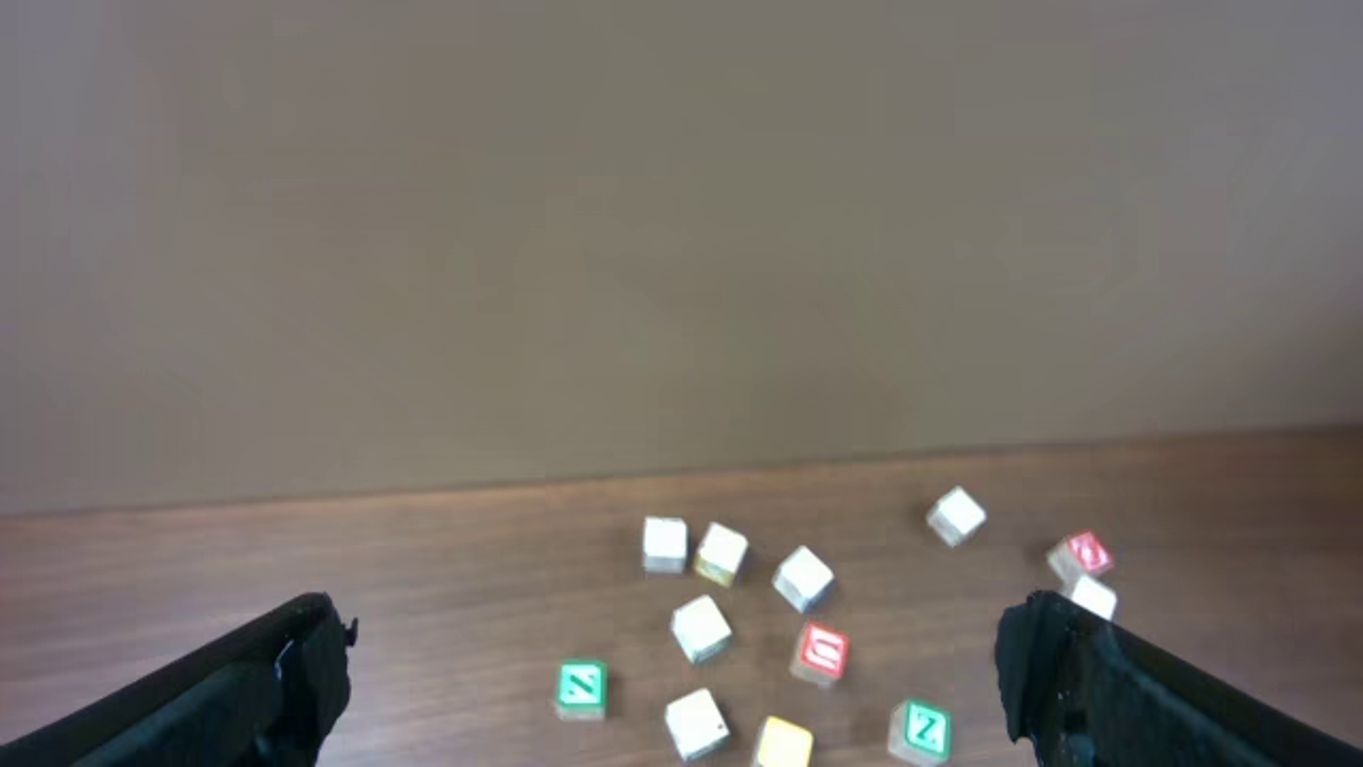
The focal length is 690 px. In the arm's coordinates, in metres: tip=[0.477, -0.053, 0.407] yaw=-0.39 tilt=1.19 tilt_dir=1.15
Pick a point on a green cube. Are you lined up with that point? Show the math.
Green cube: at (580, 702)
Going straight down, the gripper lands: below the image
Offset right in the image ≈ -0.030 m
Offset up in the image ≈ 0.108 m
Image right, in the arm's axes = (cos(yaw), sin(yaw)) = (cos(-0.39), sin(-0.39)) = (0.925, -0.380)
Image up, in the arm's axes = (-sin(yaw), cos(yaw)) = (0.380, 0.925)
Move = offset right × image right + offset up × image up = -0.030 × (0.925, -0.380) + 0.108 × (0.380, 0.925) = (0.013, 0.111) m
Target = tip + move = (0.477, -0.053) + (0.013, 0.111) = (0.490, 0.058) m
Distance to move = √(0.013² + 0.111²) = 0.112 m
Lined up (within 0.02 m)? 0.112 ≥ 0.02, so no
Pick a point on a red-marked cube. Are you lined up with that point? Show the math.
Red-marked cube: at (820, 648)
Going straight down, the gripper lands: below the image
Offset right in the image ≈ 0.136 m
Offset up in the image ≈ 0.150 m
Image right, in the arm's axes = (cos(yaw), sin(yaw)) = (cos(-0.39), sin(-0.39)) = (0.925, -0.380)
Image up, in the arm's axes = (-sin(yaw), cos(yaw)) = (0.380, 0.925)
Move = offset right × image right + offset up × image up = 0.136 × (0.925, -0.380) + 0.150 × (0.380, 0.925) = (0.183, 0.087) m
Target = tip + move = (0.477, -0.053) + (0.183, 0.087) = (0.660, 0.034) m
Distance to move = √(0.183² + 0.087²) = 0.203 m
Lined up (within 0.02 m)? 0.203 ≥ 0.02, so no
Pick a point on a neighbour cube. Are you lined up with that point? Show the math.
Neighbour cube: at (693, 716)
Going straight down, the gripper lands: below the image
Offset right in the image ≈ 0.045 m
Offset up in the image ≈ 0.102 m
Image right, in the arm's axes = (cos(yaw), sin(yaw)) = (cos(-0.39), sin(-0.39)) = (0.925, -0.380)
Image up, in the arm's axes = (-sin(yaw), cos(yaw)) = (0.380, 0.925)
Move = offset right × image right + offset up × image up = 0.045 × (0.925, -0.380) + 0.102 × (0.380, 0.925) = (0.080, 0.077) m
Target = tip + move = (0.477, -0.053) + (0.080, 0.077) = (0.557, 0.024) m
Distance to move = √(0.080² + 0.077²) = 0.111 m
Lined up (within 0.02 m)? 0.111 ≥ 0.02, so no
